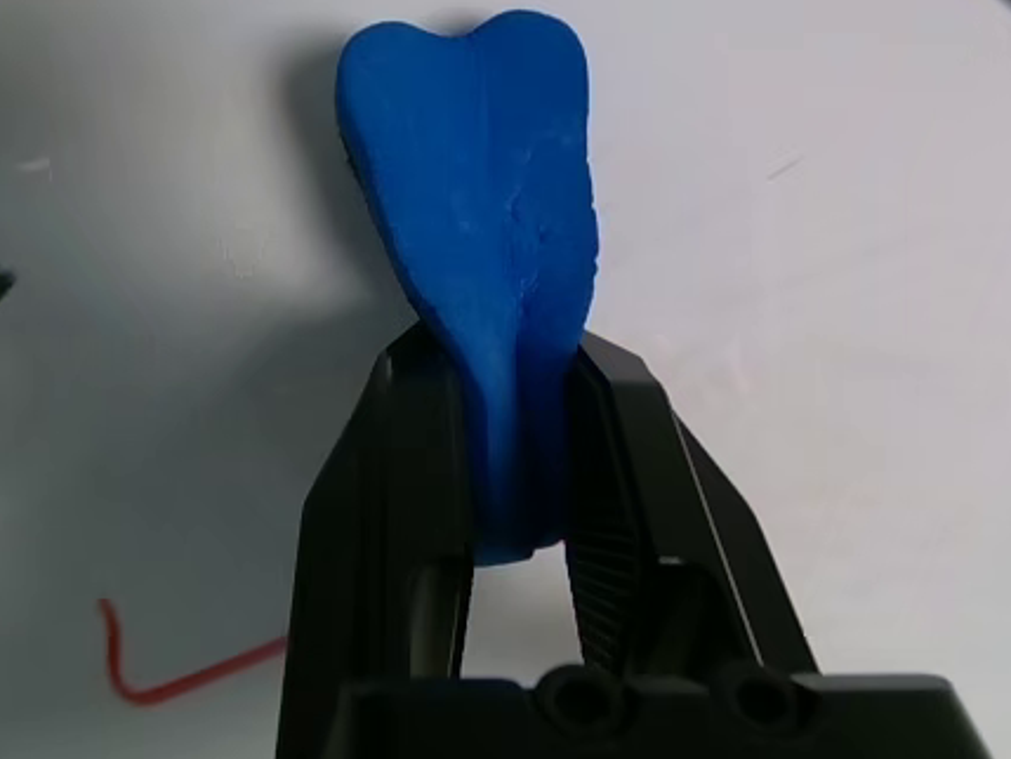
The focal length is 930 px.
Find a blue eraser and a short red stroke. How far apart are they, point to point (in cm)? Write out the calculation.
Blue eraser: pixel (463, 130), depth: about 13.5 cm
Short red stroke: pixel (142, 696), depth: about 17.5 cm
Difference in the image plane: about 11.8 cm
Depth difference = 17.5 - 13.5 = 4.0 cm
Distance = sqrt(difference in the image plane^2 + depth difference^2) = sqrt(11.8^2 + 4.0^2) = 12.5 cm
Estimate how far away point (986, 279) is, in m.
0.175
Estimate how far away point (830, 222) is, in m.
0.174
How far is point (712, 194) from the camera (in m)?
0.174
